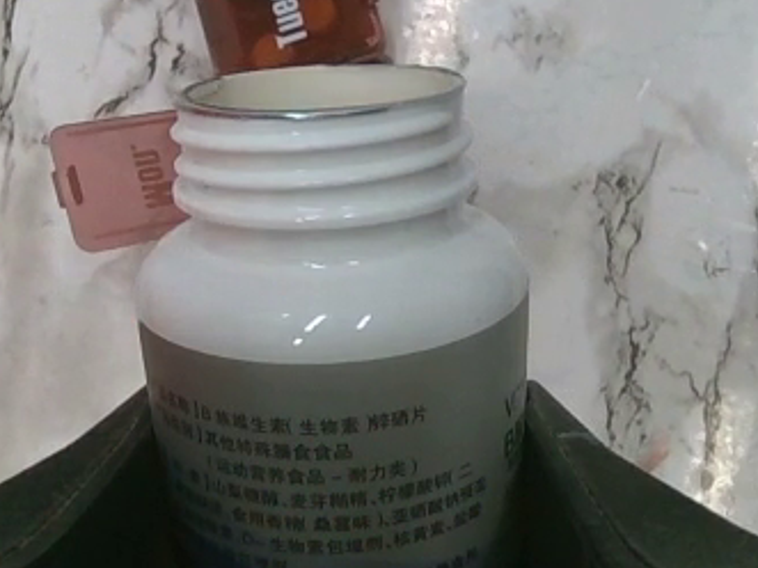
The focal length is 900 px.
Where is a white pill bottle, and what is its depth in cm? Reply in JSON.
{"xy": [333, 312], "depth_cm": 9.3}
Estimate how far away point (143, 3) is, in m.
0.23
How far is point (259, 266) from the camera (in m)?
0.10
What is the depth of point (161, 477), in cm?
11.8
